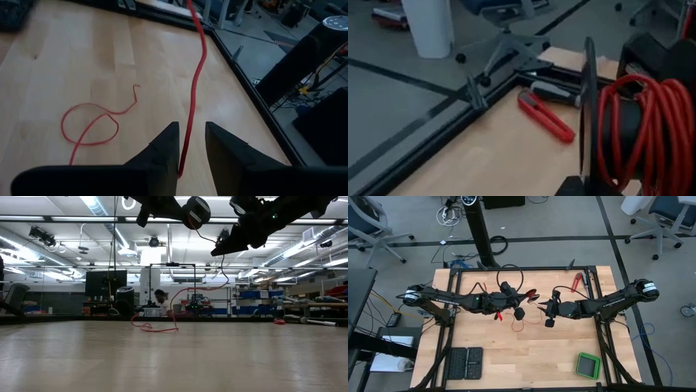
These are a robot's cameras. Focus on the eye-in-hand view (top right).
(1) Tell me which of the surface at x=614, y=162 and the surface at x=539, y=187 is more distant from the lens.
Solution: the surface at x=539, y=187
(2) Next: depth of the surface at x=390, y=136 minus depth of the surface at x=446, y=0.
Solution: -0.64m
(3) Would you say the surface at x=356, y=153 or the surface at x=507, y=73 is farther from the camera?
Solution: the surface at x=356, y=153
